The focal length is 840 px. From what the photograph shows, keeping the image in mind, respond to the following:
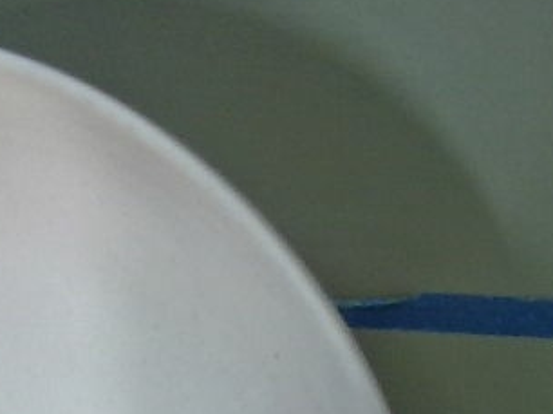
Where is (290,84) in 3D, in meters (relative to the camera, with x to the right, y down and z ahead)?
(0.003, -0.027, 0.191)

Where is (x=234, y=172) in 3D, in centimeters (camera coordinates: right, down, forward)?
(-1.0, -0.8, 20.0)

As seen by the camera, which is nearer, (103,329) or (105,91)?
(103,329)

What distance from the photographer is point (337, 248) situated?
19.7 centimetres

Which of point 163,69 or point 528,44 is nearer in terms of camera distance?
point 528,44

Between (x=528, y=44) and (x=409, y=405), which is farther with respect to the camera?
(x=409, y=405)

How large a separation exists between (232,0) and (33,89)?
5.0cm

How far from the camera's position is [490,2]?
17.6 cm

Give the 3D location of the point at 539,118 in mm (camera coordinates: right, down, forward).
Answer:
(56, -19, 178)

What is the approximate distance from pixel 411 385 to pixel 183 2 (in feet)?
0.338

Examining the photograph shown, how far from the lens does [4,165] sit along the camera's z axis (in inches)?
6.85

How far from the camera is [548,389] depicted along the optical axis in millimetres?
190

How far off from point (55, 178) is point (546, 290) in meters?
0.108

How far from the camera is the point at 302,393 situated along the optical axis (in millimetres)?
163

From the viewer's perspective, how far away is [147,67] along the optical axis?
0.200 m

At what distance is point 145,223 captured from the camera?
169 mm

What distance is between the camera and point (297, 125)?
19.3 centimetres

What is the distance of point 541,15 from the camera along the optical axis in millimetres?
174

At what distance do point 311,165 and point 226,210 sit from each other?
3.5 centimetres

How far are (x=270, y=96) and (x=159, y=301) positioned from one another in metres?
0.054

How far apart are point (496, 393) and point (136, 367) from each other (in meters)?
0.084
